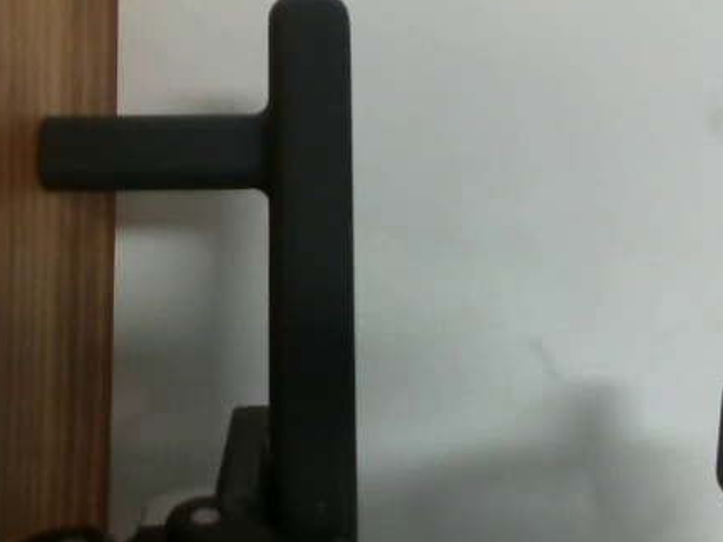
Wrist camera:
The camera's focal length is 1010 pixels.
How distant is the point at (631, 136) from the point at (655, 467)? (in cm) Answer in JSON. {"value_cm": 7.6}
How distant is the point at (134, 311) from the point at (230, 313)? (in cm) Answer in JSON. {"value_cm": 2.2}
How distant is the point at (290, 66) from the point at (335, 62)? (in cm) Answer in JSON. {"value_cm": 0.7}
